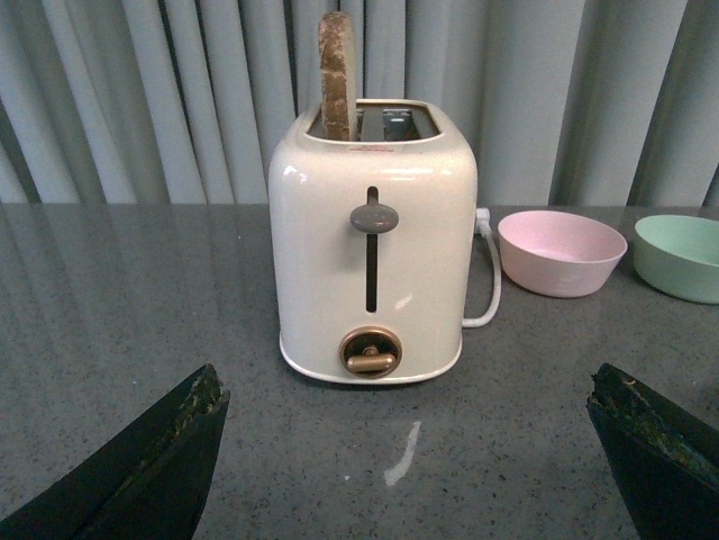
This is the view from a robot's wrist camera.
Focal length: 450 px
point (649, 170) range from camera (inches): 24.3
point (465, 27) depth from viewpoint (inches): 20.7
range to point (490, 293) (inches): 16.3
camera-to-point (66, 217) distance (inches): 22.9
